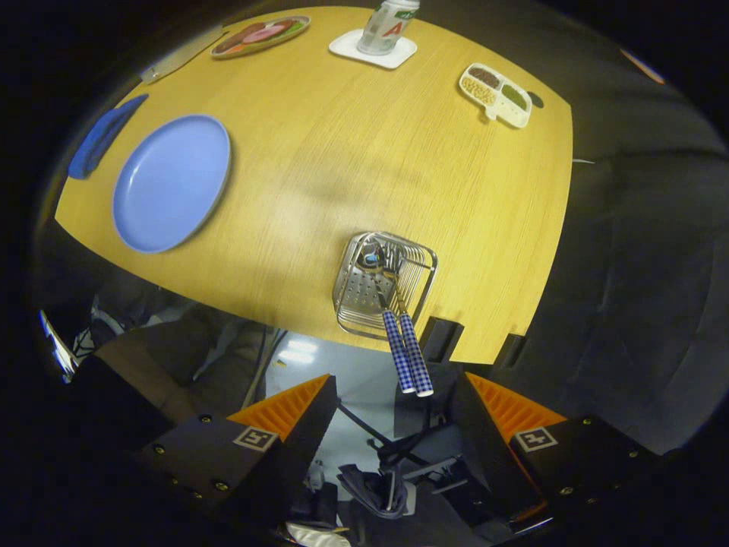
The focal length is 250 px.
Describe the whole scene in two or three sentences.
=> A fisheye view looks down on a light wooden table with a blue oval plate, a wire basket holding utensils with blue checkered handles, a can on a white dish, and a divided dish of food. Another plate with food and a dark blue item sit near the table's far left edge. Black gripper parts with orange pads appear at the bottom, with dark material to the right and some clutter below the table.
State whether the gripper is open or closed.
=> Open
Find the real distance, not the image one, between the point at [358, 373] and the divided snack tray at [518, 114]. (in cm) Return JSON.
=> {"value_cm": 136.7}
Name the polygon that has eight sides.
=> An octagon
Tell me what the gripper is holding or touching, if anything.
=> The gripper does not appear to be holding anything.
